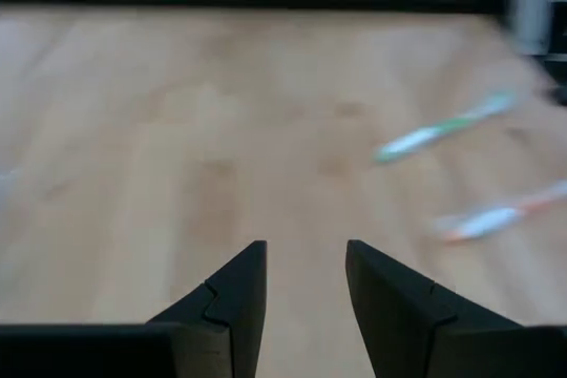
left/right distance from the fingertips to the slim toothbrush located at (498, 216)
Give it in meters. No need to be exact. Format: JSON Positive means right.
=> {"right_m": 0.17}
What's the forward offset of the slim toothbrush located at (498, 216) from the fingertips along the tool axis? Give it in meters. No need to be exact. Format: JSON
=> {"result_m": 0.16}
